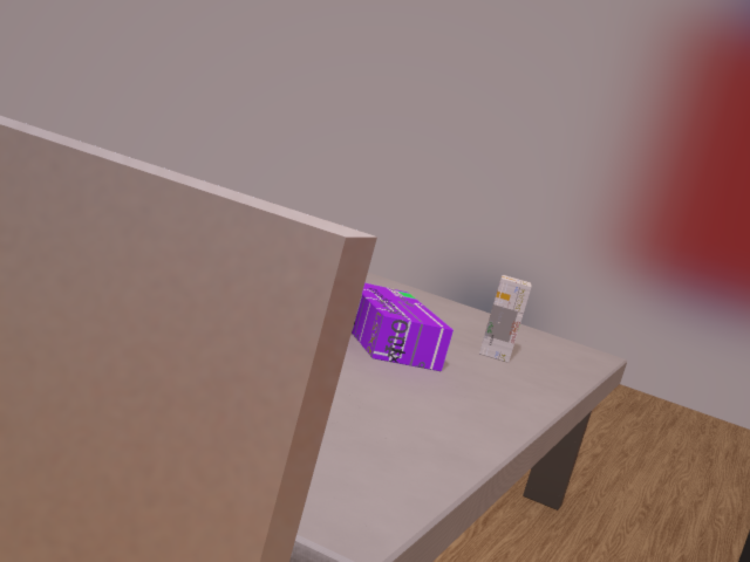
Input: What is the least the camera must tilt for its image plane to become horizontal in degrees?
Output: around 81°
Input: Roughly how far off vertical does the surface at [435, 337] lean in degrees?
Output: around 0°
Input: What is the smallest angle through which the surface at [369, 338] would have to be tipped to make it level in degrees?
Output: around 90°
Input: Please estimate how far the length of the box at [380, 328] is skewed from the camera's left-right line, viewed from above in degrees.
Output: around 75°
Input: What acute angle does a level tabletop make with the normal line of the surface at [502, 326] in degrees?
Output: around 0°
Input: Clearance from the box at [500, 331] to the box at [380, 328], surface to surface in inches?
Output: around 2.8 inches
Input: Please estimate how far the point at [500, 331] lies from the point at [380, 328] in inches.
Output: around 6.5 inches
